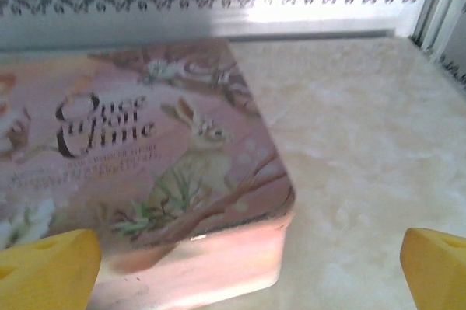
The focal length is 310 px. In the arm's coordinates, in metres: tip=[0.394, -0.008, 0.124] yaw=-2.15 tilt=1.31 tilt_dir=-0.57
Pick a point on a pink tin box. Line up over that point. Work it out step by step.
Pink tin box: at (142, 147)
Going straight down, the gripper lands at: (253, 284)
Offset right in the image ≈ -0.059 m
Offset up in the image ≈ 0.072 m
Image right, in the arm's axes = (cos(yaw), sin(yaw)) = (cos(-2.15), sin(-2.15)) = (-0.547, -0.837)
Image up, in the arm's axes = (-sin(yaw), cos(yaw)) = (0.837, -0.547)
Move = offset right * image right + offset up * image up = -0.059 * (-0.547, -0.837) + 0.072 * (0.837, -0.547) = (0.093, 0.010) m
Target = tip + move = (0.394, -0.008) + (0.093, 0.010) = (0.487, 0.002) m
Distance to move = sqrt(0.093^2 + 0.010^2) = 0.094 m
Lined up before the move (within 0.02 m)? 0.094 >= 0.02, so no
